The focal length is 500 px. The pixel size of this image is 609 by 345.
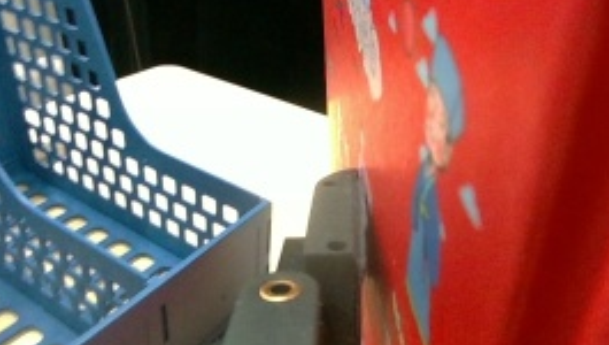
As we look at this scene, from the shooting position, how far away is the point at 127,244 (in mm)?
382

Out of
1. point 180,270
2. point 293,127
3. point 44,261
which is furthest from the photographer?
point 293,127

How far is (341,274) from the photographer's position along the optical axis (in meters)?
0.093

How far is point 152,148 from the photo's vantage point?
0.334 metres

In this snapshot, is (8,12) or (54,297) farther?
(8,12)

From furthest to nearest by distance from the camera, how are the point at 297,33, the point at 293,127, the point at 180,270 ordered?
the point at 297,33 → the point at 293,127 → the point at 180,270

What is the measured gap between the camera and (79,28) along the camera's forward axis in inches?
12.92

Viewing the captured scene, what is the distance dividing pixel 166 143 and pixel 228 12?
1.118 m

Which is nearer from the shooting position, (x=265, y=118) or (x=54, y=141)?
(x=54, y=141)

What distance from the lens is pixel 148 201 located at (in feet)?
1.192

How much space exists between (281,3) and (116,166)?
3.782ft

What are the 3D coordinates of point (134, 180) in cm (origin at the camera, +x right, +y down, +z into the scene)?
(-11.7, 0.6, 36.0)

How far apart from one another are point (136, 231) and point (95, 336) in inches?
7.32

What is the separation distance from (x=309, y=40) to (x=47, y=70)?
1112 millimetres

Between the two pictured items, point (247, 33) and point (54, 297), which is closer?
point (54, 297)

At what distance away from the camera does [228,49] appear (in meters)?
1.591

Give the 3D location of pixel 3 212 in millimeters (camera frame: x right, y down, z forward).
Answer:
(-168, 23, 295)

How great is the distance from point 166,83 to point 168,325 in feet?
1.452

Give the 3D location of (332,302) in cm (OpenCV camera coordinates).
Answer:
(0.5, 2.4, 9.3)

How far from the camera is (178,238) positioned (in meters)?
0.358

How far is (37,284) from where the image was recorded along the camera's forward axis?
1.022 ft

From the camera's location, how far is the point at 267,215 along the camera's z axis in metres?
0.297
